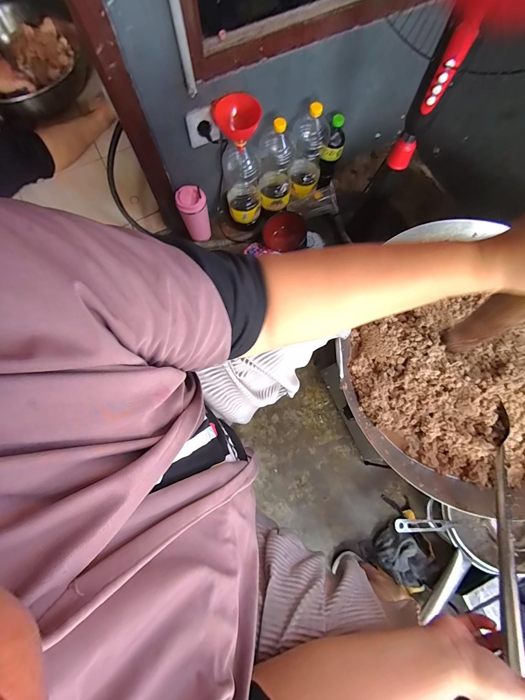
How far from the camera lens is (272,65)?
2.145 feet

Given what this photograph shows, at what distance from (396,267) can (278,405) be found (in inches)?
25.27

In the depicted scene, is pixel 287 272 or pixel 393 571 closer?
pixel 287 272

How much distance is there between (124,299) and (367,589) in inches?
20.48

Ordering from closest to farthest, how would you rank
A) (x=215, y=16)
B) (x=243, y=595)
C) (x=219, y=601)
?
1. (x=219, y=601)
2. (x=243, y=595)
3. (x=215, y=16)

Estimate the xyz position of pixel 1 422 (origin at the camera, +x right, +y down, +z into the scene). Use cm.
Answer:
(-10.9, 3.0, 12.1)

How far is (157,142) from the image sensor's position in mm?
690

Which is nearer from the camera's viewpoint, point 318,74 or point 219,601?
point 219,601

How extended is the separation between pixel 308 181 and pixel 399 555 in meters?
1.089

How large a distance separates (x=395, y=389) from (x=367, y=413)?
77 mm

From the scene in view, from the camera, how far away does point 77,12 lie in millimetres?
464

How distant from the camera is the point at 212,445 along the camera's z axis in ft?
0.948

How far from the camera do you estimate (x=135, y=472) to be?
16.3cm

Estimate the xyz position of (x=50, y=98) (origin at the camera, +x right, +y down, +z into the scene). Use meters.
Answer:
(-0.679, -0.804, 0.922)

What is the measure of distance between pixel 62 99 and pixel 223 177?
63.5 cm

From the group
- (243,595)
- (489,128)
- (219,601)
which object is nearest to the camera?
(219,601)

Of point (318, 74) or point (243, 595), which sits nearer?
point (243, 595)

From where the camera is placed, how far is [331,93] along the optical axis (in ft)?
2.602

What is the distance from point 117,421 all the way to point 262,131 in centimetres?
90.1

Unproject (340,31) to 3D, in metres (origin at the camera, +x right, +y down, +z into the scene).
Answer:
(0.176, -0.720, 0.651)

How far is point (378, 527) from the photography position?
30.52 inches

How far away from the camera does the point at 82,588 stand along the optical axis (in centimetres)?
13.1

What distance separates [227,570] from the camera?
9.67 inches
